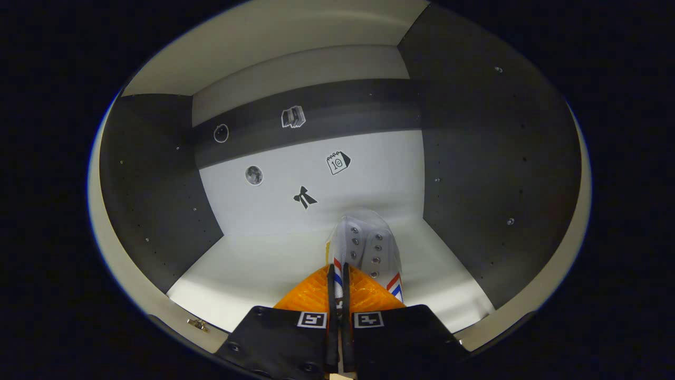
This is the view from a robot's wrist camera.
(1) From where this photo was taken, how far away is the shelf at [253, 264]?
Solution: roughly 0.257 m
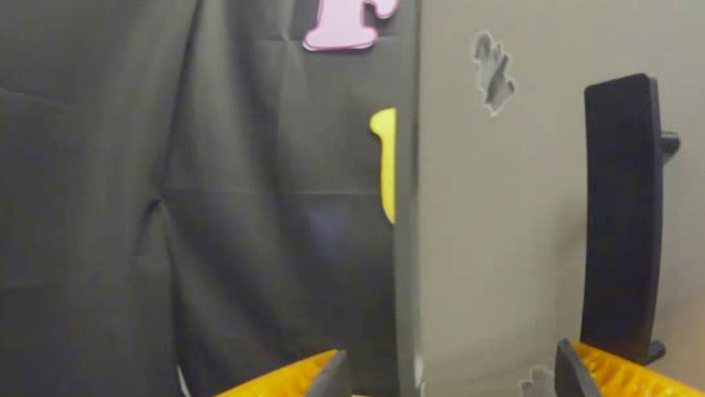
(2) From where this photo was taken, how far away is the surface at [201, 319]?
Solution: roughly 1.009 m
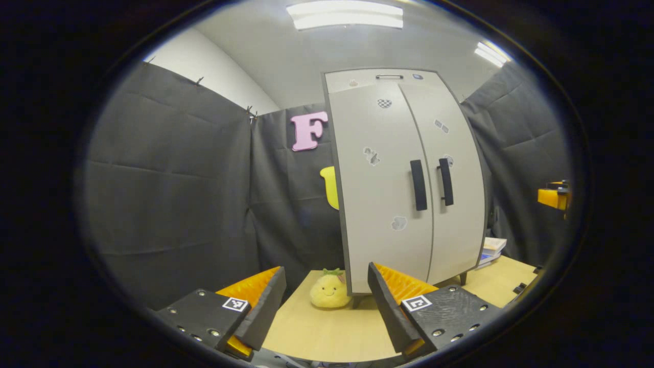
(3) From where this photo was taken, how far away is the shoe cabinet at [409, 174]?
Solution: roughly 0.452 m
